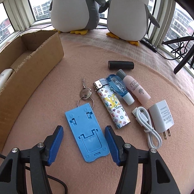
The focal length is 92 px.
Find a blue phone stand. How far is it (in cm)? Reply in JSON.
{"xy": [87, 131], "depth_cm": 11.7}
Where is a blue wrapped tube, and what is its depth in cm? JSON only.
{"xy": [119, 88], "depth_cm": 12.4}
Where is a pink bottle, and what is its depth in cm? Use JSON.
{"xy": [135, 88], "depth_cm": 12.7}
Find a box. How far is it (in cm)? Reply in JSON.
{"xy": [13, 92], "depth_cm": 10.3}
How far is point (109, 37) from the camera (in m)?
0.219
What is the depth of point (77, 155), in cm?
11.2
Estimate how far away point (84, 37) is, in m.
0.223
